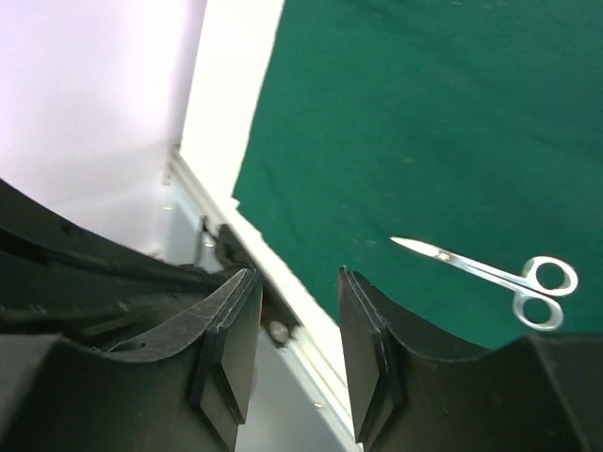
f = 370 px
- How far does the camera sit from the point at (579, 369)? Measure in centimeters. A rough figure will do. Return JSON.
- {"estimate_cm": 3}
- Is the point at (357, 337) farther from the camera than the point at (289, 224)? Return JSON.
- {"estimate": false}
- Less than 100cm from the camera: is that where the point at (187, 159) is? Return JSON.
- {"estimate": true}
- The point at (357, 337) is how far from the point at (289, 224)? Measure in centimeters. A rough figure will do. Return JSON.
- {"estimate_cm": 35}
